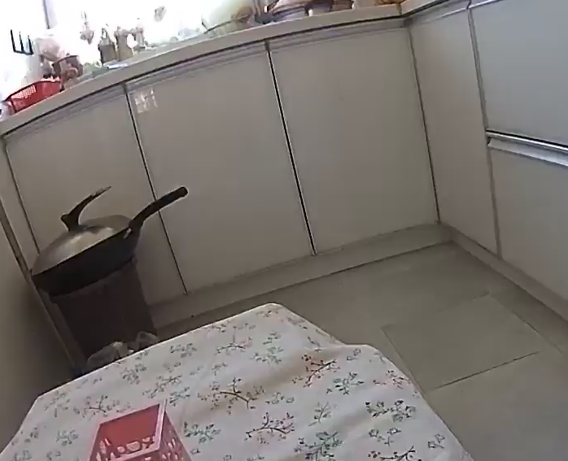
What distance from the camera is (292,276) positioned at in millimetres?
1524

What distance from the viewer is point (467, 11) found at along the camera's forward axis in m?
0.992

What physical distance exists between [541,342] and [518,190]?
1.078ft

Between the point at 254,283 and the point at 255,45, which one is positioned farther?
the point at 254,283

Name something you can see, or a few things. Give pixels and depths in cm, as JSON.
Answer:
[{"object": "pink perforated utensil holder", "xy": [141, 457], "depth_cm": 35.7}, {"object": "floral cloth", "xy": [320, 389], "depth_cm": 54.0}, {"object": "dark bin", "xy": [100, 267], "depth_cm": 114.8}]

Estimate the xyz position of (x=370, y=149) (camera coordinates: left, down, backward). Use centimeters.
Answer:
(-24.3, -24.0, -143.9)

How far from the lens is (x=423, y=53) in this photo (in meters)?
1.298

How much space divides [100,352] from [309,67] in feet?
2.963

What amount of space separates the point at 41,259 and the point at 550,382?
1.171 metres

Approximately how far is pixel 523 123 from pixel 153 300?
3.672 ft

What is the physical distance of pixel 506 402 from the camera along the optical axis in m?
0.778

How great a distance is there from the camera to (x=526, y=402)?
0.761 m

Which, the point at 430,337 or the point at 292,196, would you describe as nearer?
the point at 430,337

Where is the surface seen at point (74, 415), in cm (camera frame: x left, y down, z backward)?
(30.7, 23.8, -63.1)

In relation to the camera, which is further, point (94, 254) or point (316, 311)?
point (316, 311)

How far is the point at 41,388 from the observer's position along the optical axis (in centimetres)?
114.2

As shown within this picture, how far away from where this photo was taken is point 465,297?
1188mm

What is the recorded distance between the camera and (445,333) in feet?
3.468
